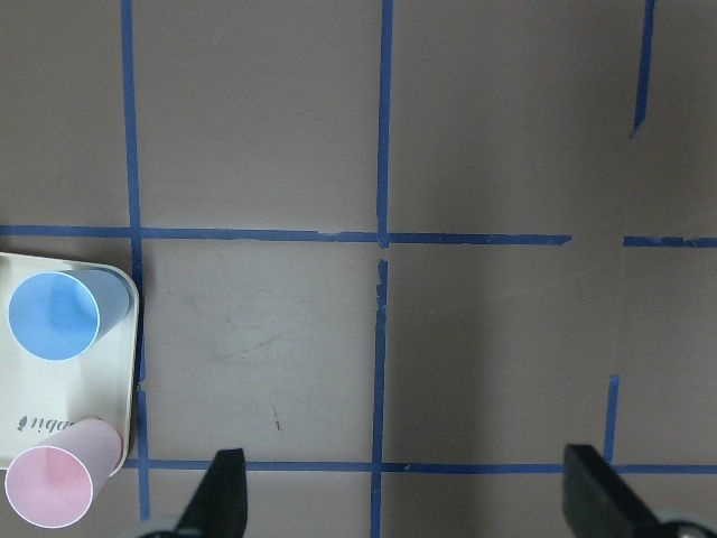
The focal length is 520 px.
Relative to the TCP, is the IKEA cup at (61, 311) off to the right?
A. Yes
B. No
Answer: B.
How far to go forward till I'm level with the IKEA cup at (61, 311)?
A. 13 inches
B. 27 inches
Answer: A.
